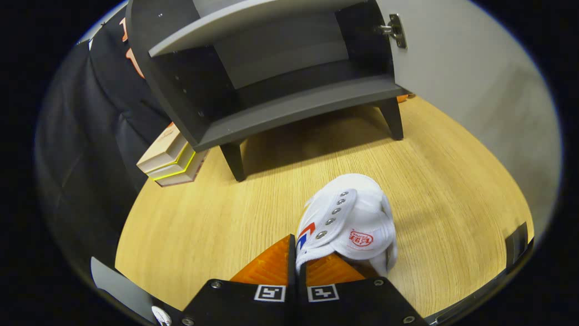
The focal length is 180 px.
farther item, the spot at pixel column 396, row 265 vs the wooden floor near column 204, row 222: the wooden floor near column 204, row 222
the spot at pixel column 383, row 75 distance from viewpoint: 24 cm
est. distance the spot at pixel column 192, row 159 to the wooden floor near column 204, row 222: 19 cm
